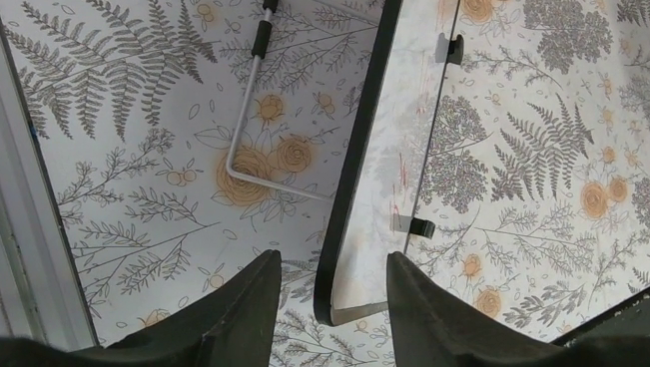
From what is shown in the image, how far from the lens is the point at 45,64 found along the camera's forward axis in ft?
0.92

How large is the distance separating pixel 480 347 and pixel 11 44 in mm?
322

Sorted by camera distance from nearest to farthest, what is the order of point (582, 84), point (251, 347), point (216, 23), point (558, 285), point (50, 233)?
point (251, 347) < point (50, 233) < point (216, 23) < point (558, 285) < point (582, 84)

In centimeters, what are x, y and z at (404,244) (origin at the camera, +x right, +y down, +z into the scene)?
(6.0, 4.6, 31.8)

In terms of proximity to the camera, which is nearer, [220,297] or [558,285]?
[220,297]

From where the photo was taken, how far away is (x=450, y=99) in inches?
15.29

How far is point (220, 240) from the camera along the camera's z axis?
0.30m

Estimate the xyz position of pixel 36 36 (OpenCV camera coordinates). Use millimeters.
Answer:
(-182, -93, 280)

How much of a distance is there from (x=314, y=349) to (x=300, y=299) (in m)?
0.04

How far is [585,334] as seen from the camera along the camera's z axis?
0.41 metres

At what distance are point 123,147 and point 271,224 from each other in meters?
0.11

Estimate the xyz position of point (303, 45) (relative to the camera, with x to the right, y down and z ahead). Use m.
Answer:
(-0.017, -0.108, 0.343)

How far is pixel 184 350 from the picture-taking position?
0.218 feet

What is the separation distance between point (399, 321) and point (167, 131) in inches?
9.39

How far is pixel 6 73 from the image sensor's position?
0.27 m

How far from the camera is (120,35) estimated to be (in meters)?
0.30

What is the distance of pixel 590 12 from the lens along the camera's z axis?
46.8 centimetres

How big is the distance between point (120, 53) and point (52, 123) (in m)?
0.06

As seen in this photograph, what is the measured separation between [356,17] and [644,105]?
368 millimetres

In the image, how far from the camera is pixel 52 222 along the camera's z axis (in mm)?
271

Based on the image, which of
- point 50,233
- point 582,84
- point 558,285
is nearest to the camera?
point 50,233

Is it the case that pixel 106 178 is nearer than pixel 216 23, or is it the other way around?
pixel 106 178

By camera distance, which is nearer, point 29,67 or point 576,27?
point 29,67
